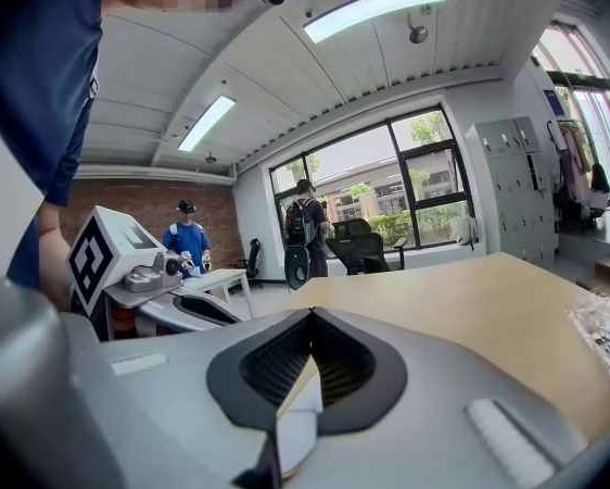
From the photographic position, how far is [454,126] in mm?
1388

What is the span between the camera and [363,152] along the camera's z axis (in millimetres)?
2350

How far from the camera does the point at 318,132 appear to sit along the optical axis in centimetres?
231.8

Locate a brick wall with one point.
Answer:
[132, 200]

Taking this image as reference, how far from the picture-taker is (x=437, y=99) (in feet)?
4.533

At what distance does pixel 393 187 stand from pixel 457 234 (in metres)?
1.170

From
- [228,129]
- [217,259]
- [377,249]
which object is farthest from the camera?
[217,259]

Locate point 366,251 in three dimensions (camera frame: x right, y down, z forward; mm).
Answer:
(479, 60, 1233)

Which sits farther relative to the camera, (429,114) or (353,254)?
(429,114)

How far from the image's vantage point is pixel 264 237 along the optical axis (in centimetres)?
340.6

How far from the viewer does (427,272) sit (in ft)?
2.055

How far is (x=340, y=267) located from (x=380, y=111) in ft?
8.175

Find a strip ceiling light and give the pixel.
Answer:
[377,8]

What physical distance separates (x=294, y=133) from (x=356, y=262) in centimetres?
242.4

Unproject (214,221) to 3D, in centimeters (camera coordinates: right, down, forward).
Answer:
(-198.0, -47.8, 331.8)

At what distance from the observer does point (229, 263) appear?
3.551 meters

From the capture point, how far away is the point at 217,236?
11.046 ft

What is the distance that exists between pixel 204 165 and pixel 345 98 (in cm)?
298.6

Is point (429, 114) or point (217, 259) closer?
point (429, 114)
